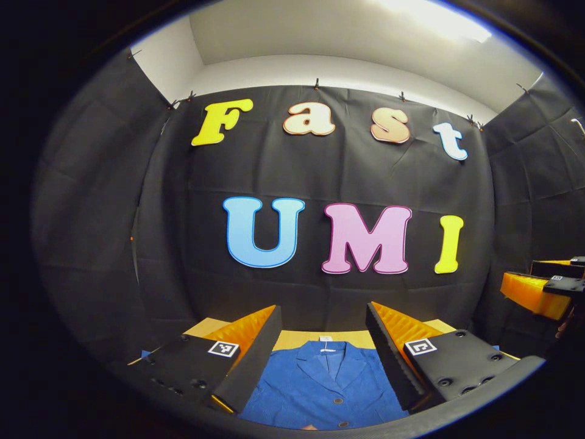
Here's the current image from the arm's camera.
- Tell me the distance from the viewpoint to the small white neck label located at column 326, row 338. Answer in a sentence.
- From the viewpoint of this photo, the small white neck label located at column 326, row 338 is 63.7cm away.
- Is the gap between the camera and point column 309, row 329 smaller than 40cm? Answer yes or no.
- no
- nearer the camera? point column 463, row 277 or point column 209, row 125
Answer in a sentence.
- When point column 463, row 277 and point column 209, row 125 are compared by distance to the camera, the closer is point column 463, row 277.
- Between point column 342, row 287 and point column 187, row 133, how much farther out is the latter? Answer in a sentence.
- Depth-wise, point column 187, row 133 exceeds point column 342, row 287 by 13.9cm.
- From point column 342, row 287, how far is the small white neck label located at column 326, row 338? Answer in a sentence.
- The actual distance between point column 342, row 287 and the small white neck label located at column 326, row 338 is close to 25.3cm.
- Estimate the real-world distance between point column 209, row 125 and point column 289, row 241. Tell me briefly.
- Straight-line distance, point column 209, row 125 to point column 289, row 241: 78.5cm.
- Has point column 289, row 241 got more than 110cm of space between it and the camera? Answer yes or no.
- no
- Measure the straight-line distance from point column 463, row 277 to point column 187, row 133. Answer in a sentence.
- distance from point column 463, row 277 to point column 187, row 133 is roughly 164.6cm
